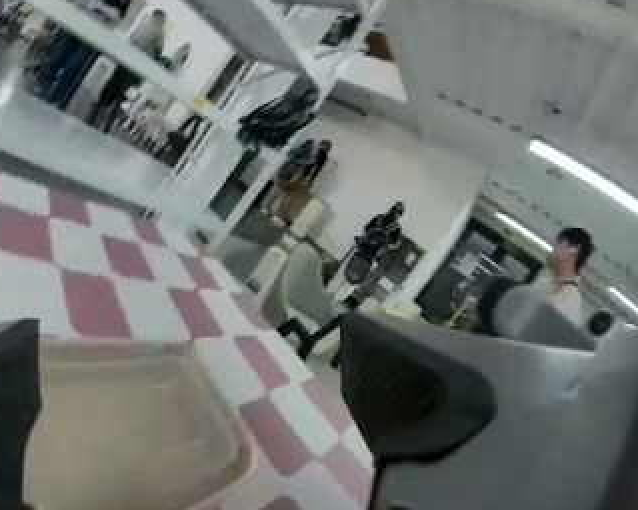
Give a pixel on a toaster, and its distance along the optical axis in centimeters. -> not in the image
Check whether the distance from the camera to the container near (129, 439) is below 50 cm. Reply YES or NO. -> YES
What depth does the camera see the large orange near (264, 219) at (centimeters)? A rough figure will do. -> not in the image
